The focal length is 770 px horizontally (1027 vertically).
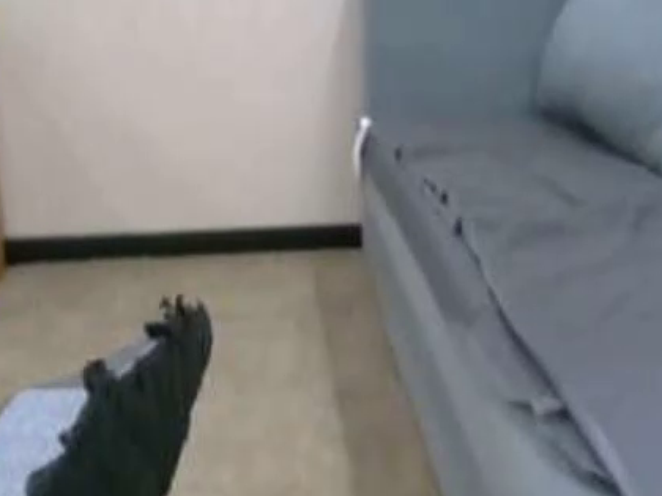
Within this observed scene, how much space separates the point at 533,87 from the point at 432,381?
978 mm

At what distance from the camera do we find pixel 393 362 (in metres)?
1.47

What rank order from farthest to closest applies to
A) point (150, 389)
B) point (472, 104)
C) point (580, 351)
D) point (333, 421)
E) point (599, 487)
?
point (472, 104) → point (333, 421) → point (580, 351) → point (599, 487) → point (150, 389)

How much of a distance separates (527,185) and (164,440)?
1.09 m

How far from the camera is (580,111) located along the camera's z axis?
1.50 m

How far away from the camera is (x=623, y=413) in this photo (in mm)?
580

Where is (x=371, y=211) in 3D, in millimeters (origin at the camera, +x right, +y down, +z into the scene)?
(85, -52, 1521)

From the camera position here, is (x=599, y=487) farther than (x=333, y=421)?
No

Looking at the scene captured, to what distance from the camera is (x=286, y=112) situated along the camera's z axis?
1.94 metres

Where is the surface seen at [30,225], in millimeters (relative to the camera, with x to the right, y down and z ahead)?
(-677, -32, 1931)

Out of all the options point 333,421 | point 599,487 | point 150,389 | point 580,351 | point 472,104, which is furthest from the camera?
point 472,104

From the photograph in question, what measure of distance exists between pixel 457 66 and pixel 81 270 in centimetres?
93.4

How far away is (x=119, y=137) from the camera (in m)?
1.92

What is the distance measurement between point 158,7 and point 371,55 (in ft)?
1.60

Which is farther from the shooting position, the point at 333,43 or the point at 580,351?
the point at 333,43

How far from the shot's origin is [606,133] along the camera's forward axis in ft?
4.54

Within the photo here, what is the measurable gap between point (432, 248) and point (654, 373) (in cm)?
39.6

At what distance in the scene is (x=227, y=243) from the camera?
6.494 ft

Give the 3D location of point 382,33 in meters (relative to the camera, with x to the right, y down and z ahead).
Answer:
(0.125, -0.361, 1.779)

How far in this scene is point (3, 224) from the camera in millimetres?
1925

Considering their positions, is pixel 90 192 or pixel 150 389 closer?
pixel 150 389

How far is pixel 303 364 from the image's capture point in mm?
1475

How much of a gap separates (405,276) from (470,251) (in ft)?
0.78
